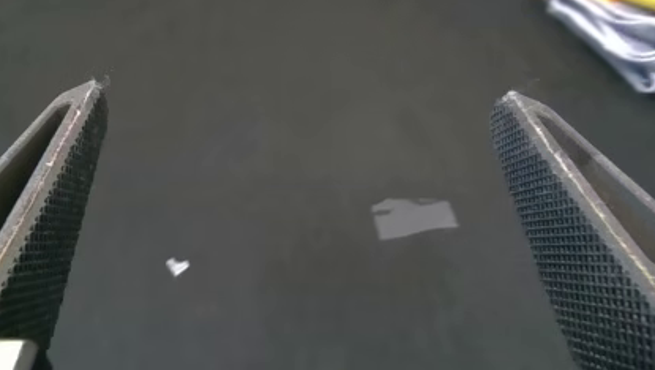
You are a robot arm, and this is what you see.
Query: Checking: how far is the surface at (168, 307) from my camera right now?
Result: 0.342m.
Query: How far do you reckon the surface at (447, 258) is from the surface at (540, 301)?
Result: 0.062m.
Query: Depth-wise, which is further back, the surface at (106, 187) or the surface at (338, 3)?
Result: The surface at (338, 3).
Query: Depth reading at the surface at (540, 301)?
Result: 0.362m.
